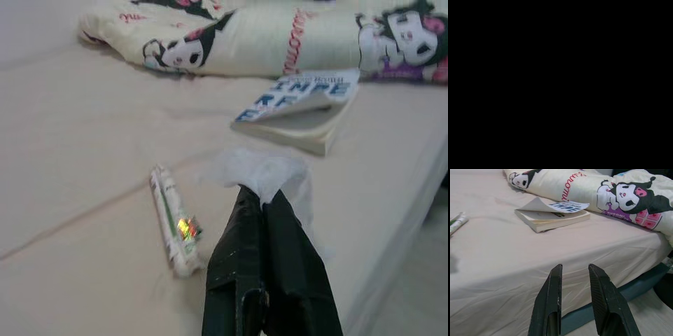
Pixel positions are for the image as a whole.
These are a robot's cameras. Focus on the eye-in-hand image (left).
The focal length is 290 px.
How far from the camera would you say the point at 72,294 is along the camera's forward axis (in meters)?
0.24

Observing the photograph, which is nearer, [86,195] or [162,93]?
[86,195]

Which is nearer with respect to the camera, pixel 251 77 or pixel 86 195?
pixel 86 195

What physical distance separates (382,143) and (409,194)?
0.09m

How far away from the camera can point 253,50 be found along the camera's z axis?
1.717 ft

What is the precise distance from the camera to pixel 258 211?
78 millimetres

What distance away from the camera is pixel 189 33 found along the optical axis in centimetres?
54.2

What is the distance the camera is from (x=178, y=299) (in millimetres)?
232

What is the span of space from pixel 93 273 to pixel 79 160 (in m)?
0.18

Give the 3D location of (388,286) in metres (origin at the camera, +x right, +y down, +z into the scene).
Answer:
(0.162, 0.120, 0.287)

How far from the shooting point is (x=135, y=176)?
0.35 metres

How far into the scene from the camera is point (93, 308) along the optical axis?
22.6 cm

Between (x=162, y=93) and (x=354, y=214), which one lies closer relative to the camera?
(x=354, y=214)

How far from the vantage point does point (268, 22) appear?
1.700 ft

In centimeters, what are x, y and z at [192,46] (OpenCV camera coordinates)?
(-6.4, -22.5, 52.8)

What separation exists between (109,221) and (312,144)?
0.863 feet

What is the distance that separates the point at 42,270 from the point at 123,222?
0.08m
